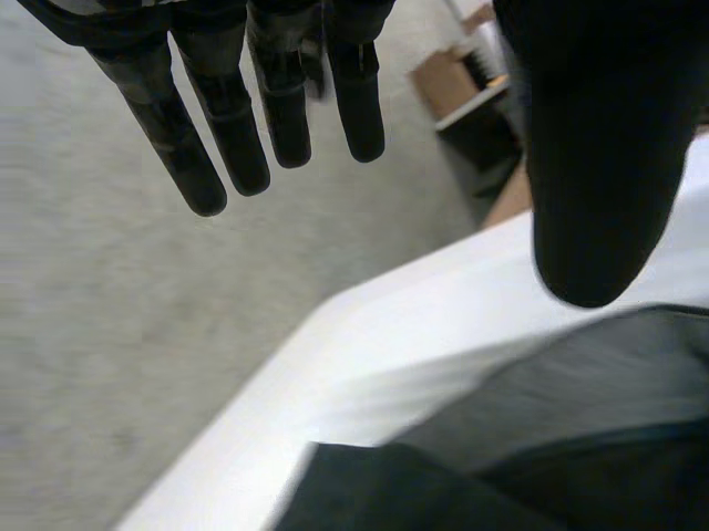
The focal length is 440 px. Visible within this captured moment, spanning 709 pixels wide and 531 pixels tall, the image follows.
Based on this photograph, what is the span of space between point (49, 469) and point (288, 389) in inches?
11.46

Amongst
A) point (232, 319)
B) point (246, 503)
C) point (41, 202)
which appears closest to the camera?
point (246, 503)

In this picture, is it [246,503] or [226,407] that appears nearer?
[246,503]

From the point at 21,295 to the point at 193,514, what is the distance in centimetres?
34.5

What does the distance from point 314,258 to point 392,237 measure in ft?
1.045

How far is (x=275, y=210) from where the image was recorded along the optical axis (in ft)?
2.965

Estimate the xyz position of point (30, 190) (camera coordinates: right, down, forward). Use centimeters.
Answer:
(-44.2, -10.7, 58.5)

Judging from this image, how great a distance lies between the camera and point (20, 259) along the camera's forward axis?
21.67 inches

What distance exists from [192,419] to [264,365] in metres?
0.153

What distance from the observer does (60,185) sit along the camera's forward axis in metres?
0.616

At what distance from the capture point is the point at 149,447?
1.917 feet

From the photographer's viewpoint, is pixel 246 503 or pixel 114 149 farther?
pixel 114 149

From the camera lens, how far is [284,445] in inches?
19.09

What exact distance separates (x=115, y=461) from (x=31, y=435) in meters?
0.101

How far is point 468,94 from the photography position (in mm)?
1737

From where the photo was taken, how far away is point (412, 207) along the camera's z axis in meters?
1.328

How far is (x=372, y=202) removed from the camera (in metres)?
1.176

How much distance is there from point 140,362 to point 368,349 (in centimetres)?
32.7

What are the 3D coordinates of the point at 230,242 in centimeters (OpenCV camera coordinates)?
(-22.8, -4.8, 79.5)

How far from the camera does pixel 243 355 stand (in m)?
0.736

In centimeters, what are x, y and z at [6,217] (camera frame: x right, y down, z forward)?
(-45.0, -6.7, 55.5)

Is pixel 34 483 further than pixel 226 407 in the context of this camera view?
No

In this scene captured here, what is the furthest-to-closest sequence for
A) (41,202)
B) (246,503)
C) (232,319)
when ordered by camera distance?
(232,319)
(41,202)
(246,503)
